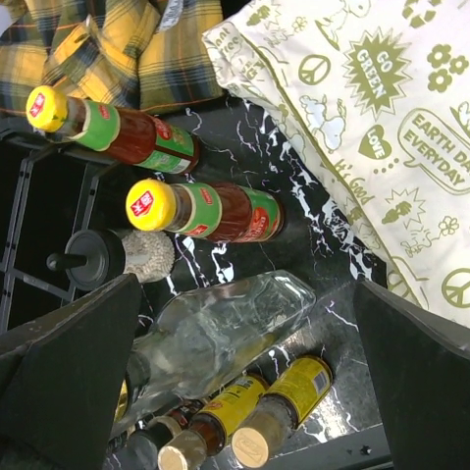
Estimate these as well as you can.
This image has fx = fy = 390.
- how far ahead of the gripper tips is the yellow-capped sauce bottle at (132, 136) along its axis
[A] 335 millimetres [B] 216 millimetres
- B
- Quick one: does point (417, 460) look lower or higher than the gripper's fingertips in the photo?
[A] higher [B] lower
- B
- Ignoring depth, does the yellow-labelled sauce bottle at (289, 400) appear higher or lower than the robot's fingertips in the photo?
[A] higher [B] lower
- B
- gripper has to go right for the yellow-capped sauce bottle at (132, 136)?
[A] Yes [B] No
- B
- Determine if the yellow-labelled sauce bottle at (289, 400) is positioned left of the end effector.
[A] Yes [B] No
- B
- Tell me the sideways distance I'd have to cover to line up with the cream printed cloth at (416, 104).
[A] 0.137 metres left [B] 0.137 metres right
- B
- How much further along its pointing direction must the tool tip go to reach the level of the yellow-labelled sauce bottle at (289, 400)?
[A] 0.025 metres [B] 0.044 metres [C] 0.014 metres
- C
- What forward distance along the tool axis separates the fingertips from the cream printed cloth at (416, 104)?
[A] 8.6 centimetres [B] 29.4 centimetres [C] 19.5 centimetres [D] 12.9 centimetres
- C
